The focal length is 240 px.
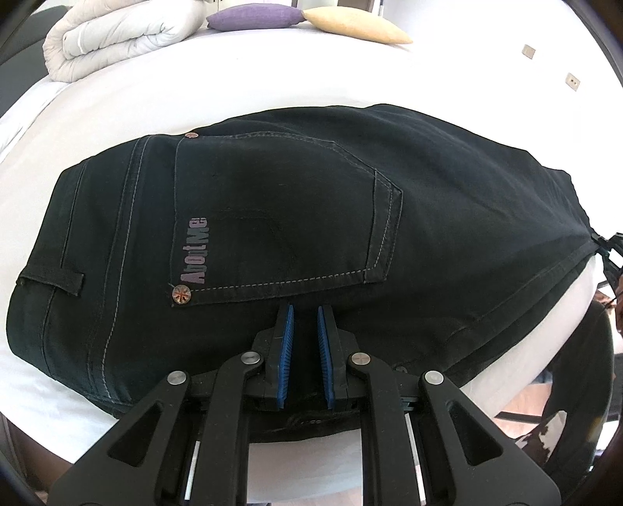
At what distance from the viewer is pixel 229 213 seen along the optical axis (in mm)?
124

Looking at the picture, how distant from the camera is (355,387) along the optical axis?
0.220 feet

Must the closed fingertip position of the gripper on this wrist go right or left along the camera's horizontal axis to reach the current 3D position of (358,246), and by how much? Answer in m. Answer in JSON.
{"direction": "right", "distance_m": 0.027}

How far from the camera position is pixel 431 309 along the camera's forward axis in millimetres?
120

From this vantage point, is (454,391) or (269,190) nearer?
(454,391)

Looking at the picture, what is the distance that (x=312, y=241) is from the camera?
121 millimetres

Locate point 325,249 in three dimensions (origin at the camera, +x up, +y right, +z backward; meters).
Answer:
(0.002, 0.010, -0.120)

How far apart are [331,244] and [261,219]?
3.9cm

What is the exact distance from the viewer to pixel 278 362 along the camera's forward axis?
0.076 m

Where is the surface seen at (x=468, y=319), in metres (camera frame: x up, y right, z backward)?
(-0.041, 0.099, -0.119)

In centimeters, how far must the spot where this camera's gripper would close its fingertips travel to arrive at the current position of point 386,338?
4.6

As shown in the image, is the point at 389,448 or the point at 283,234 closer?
the point at 389,448

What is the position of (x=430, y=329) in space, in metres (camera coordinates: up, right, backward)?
(-0.043, 0.069, -0.117)

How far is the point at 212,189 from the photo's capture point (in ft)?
0.414

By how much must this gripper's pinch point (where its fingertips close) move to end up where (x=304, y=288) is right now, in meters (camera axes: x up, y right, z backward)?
(0.018, -0.001, 0.015)

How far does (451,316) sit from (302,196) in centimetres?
11.0

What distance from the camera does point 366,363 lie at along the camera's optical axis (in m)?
0.072

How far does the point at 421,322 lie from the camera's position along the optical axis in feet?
0.387

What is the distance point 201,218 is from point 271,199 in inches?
1.56

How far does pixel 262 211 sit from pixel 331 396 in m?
0.095

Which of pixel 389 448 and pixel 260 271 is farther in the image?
pixel 260 271

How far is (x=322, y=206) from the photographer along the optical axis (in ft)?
0.414

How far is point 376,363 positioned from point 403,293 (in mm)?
58

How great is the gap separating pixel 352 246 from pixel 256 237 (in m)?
0.050
